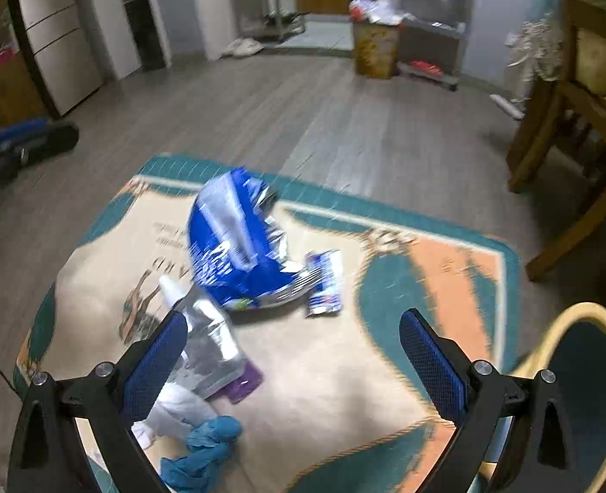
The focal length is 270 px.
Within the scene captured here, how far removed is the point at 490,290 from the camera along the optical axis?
203 mm

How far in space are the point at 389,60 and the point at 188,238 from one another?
3.990 ft

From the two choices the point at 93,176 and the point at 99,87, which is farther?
the point at 99,87

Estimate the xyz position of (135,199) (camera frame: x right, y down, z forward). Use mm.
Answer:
(-223, -62, 297)

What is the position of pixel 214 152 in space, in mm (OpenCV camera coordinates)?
(-266, -281, 728)

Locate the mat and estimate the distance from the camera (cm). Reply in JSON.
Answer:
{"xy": [340, 390], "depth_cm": 17.5}

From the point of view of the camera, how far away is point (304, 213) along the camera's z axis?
0.267 metres

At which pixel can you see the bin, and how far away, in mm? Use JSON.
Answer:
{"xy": [374, 50], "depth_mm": 898}

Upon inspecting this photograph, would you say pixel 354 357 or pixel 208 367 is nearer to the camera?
pixel 208 367

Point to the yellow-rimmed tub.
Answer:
(589, 373)

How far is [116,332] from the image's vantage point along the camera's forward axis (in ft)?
0.657

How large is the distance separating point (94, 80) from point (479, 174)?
2.949 meters

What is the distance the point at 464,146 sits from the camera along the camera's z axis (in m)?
0.714

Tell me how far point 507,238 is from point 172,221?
2.270 ft

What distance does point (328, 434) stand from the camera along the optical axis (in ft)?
0.512

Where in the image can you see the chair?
[589, 101]

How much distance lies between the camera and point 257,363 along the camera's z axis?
19.0 cm

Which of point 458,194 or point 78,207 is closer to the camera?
point 458,194

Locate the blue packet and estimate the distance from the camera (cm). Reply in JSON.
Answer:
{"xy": [231, 248], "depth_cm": 20.5}

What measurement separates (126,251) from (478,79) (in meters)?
1.668

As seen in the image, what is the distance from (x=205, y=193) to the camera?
23.0 centimetres

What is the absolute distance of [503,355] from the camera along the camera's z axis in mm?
167
